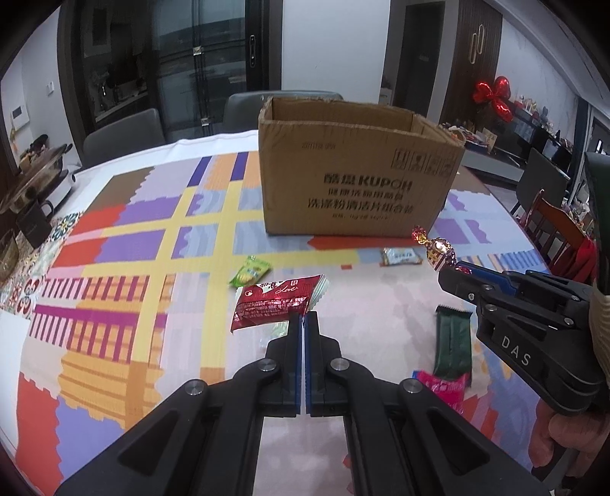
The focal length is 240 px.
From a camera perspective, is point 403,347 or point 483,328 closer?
point 483,328

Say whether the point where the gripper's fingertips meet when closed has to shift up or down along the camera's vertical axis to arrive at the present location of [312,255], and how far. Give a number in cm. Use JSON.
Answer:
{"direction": "up", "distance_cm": 3.9}

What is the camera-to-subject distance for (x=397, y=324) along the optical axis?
0.231 m

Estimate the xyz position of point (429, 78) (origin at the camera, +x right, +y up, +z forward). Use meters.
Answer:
(1.549, 2.202, 1.881)

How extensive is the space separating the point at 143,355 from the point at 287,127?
27.4 cm

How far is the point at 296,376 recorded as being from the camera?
0.256 ft

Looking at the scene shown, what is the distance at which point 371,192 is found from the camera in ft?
0.830

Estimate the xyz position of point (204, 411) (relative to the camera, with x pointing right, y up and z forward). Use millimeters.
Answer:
(-32, -50, 60)

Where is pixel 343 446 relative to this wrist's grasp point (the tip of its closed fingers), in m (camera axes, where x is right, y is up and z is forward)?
(0.036, -0.126, 0.022)

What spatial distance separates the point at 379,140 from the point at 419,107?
3.138 meters

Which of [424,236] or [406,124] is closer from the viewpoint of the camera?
[424,236]

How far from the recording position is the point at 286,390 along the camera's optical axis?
72 mm

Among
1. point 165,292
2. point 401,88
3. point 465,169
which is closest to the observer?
point 165,292

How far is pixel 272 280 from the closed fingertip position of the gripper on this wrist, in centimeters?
13.9

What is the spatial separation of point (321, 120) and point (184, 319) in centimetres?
33.1

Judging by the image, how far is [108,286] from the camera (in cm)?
24.3

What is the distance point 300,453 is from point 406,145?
0.308 m

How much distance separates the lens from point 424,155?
211 millimetres

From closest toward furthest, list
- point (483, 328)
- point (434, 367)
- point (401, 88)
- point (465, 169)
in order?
1. point (483, 328)
2. point (434, 367)
3. point (465, 169)
4. point (401, 88)

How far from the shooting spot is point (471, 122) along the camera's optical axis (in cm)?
179.5

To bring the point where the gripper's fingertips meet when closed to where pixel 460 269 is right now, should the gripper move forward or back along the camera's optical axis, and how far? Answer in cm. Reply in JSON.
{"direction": "forward", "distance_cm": 1.9}

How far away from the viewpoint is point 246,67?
101.1cm

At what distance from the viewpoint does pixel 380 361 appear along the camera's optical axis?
0.672 ft

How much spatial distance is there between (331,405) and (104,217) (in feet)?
1.669

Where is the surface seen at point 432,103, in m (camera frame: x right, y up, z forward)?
(1.509, 1.814, 1.961)

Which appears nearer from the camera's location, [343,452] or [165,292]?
[343,452]

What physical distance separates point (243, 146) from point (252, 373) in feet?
1.842
